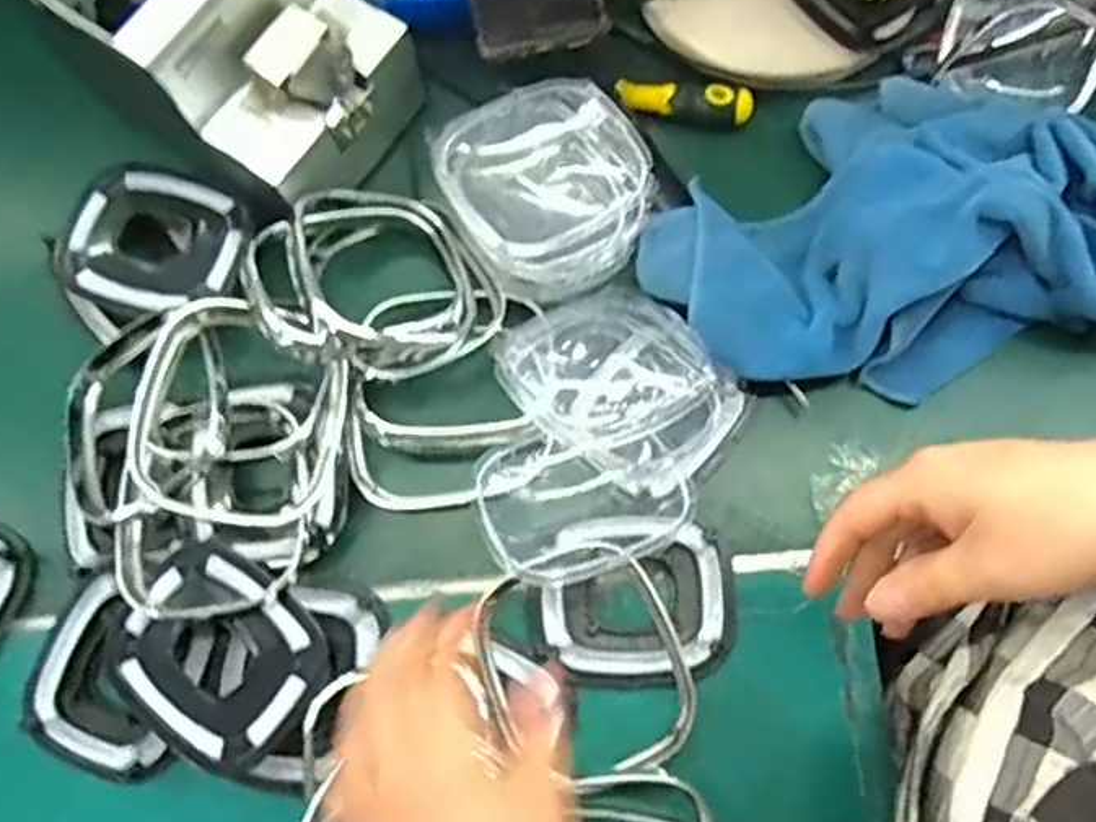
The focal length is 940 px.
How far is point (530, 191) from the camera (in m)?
0.516
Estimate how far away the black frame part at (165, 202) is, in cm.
56.7
